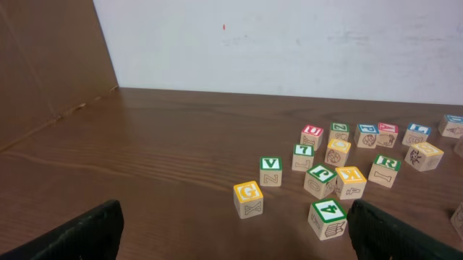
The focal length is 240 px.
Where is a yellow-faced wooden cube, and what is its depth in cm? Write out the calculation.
Location: (338, 148)
Opposite edges: (334, 165), (340, 140)
Size in pixels = √((340 - 334)² + (165 - 140)²) = 26 px
Real size ≈ 4.1 cm
Depth = focal length · real size / size in pixels = 240 · 4.1 / 26 = 37.8 cm
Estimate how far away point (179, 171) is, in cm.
37.4
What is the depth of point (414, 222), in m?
0.278
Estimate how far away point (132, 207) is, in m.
0.316
